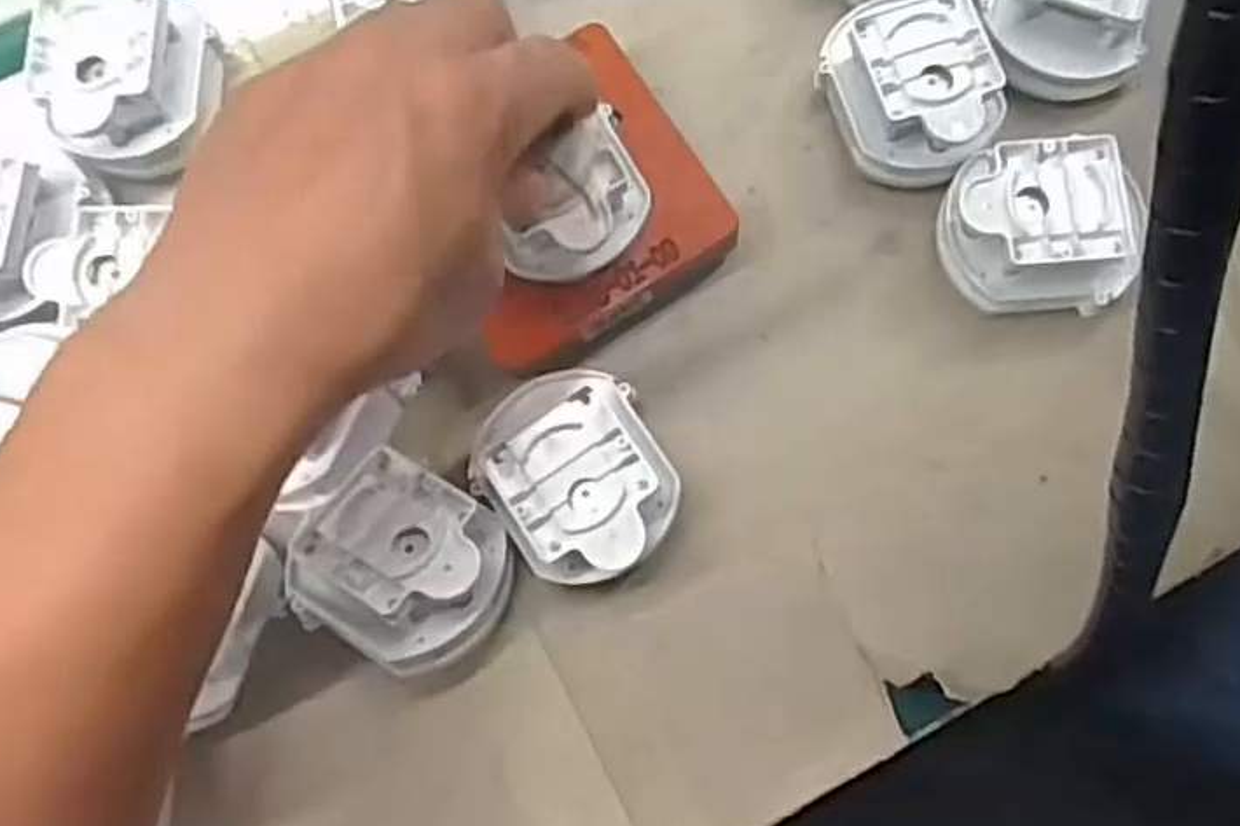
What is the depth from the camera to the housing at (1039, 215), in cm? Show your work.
Edge pixels: (935, 228), (1144, 228)
Real size across the line of sight ≈ 7.5 cm
Size in the image = 1144 - 935 = 209 px
Focal length ≈ 1050 px
Depth = focal length · real size / size in the image = 1050 · 7.5 / 209 = 37.7 cm
